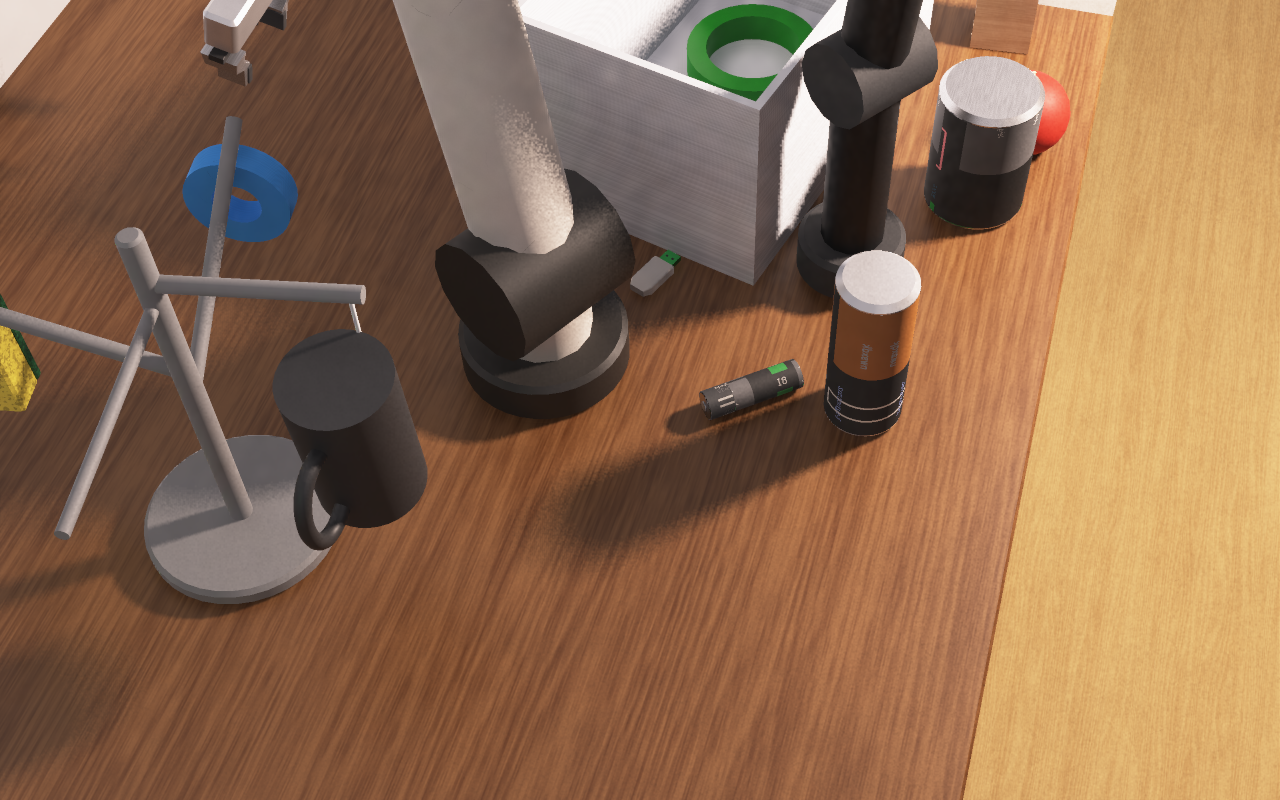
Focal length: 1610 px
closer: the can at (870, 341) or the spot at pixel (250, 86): The can at (870, 341).
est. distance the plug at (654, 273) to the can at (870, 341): 222 mm.
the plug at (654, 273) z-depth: 1171 mm.
